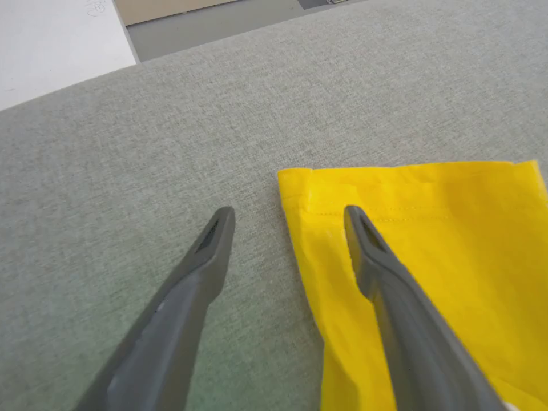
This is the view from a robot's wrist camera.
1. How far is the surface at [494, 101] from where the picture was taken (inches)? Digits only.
5.5
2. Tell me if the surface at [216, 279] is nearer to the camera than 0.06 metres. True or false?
false
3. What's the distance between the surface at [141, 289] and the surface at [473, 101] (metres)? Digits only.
0.177
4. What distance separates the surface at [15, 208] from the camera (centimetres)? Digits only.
10.4
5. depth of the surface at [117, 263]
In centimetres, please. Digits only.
10.1
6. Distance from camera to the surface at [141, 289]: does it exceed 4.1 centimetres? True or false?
true
